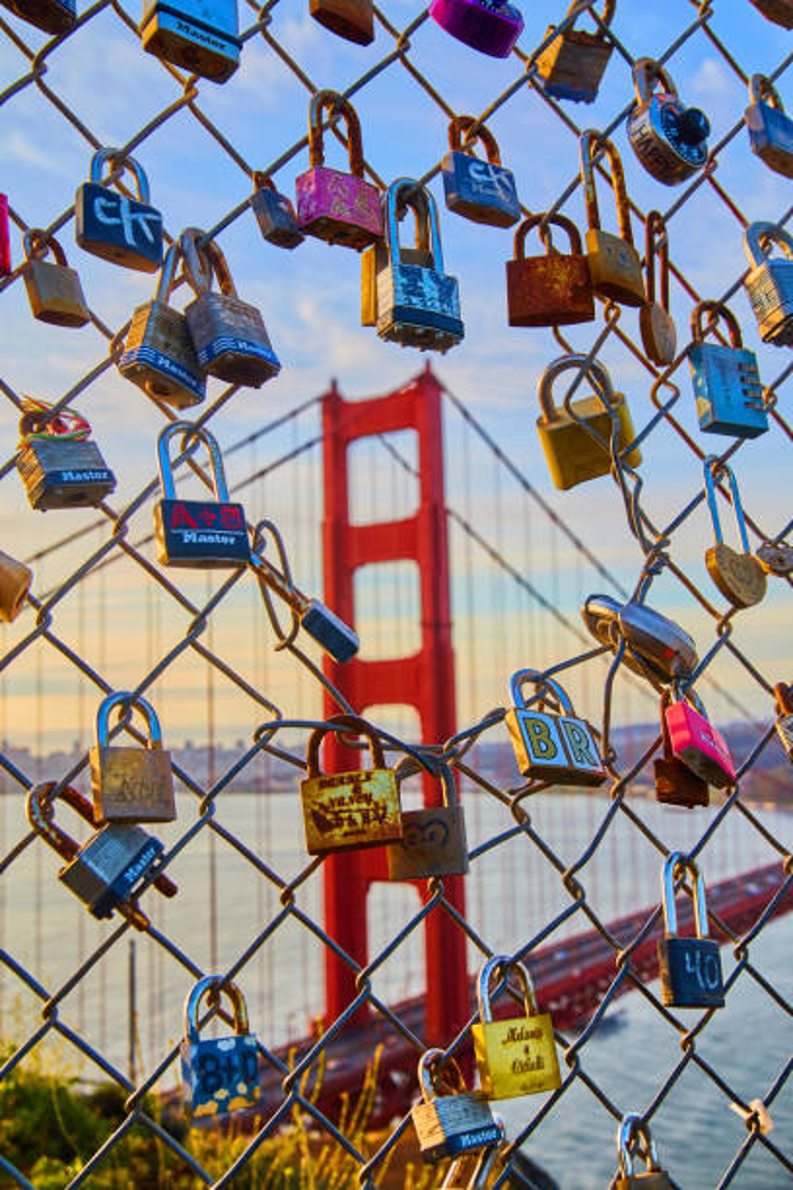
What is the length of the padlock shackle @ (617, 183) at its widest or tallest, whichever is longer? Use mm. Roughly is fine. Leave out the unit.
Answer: 54
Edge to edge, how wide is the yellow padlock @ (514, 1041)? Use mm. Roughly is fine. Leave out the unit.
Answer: 29
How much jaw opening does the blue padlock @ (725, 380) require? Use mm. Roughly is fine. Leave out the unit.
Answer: 28
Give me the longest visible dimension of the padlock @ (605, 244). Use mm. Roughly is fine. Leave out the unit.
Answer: 73
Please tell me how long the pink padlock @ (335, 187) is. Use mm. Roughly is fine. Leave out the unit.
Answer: 58
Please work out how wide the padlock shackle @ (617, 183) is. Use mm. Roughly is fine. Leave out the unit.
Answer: 18
